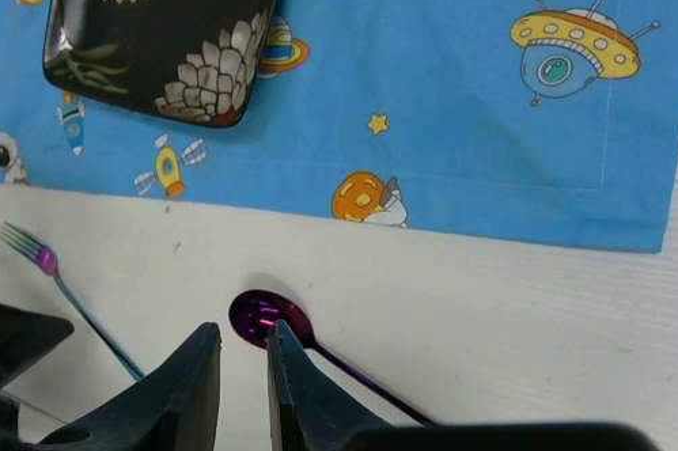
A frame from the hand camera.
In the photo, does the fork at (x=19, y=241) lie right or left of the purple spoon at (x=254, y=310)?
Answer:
left
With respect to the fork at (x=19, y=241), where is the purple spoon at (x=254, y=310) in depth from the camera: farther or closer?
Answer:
closer
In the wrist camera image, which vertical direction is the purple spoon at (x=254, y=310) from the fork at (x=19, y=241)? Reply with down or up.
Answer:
down
